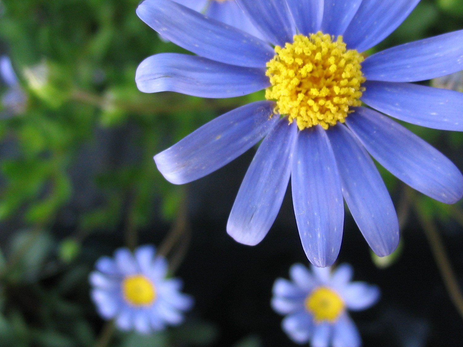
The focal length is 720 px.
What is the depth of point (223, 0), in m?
0.092
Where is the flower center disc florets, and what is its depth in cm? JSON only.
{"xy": [315, 79], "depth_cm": 7.1}
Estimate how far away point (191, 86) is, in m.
0.065
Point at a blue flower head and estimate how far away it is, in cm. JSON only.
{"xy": [317, 84], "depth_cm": 7.1}
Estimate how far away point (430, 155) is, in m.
0.067
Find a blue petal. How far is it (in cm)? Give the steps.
Pixel: (317, 197)
Endpoints: (311, 128), (324, 266)
Size in pixels = sqrt((324 - 311)^2 + (266 - 128)^2) = 139 px
Physical size: about 1.3 cm
Depth = focal length * physical size / size in pixels = 720 * 1.3 / 139 = 6.7 cm
